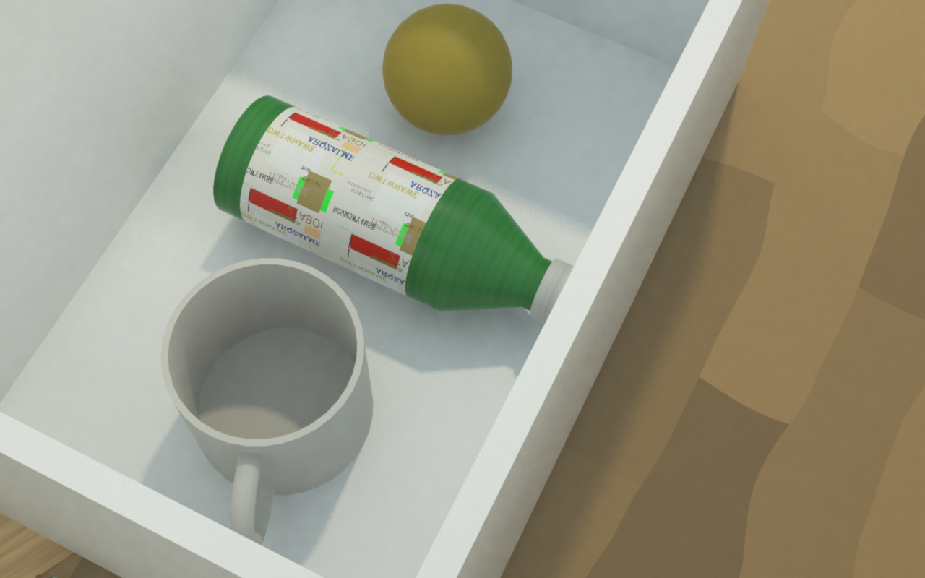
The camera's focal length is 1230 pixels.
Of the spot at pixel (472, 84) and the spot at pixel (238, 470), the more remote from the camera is the spot at pixel (472, 84).
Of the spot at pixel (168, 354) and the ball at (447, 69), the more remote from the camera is the ball at (447, 69).
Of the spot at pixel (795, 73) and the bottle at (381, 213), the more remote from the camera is the spot at pixel (795, 73).
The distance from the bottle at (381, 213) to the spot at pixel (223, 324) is 3.6 inches.
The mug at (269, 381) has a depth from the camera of 23.3 inches.
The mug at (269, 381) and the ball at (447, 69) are 6.8 inches apart.
